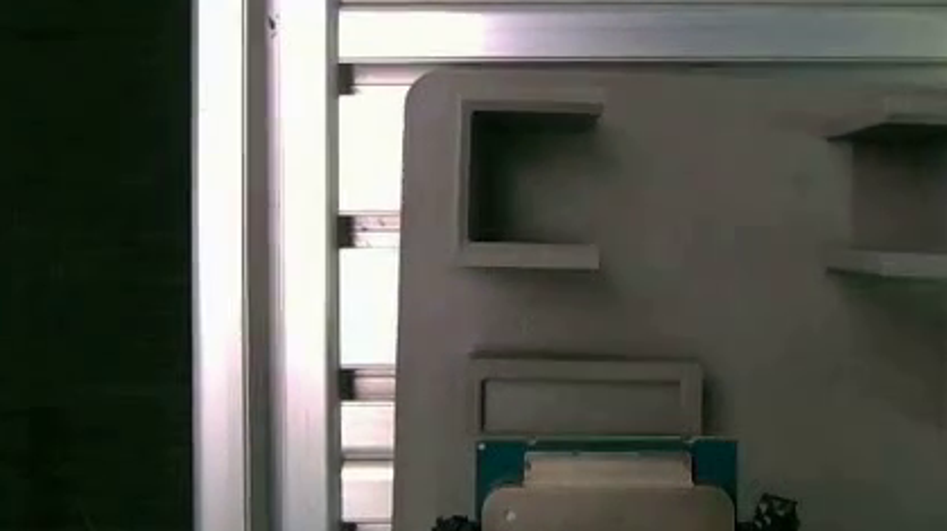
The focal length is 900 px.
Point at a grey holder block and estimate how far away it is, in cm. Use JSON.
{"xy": [939, 166], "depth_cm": 22.4}
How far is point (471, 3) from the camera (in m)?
0.237
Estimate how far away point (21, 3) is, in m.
1.056
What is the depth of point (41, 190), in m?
1.057
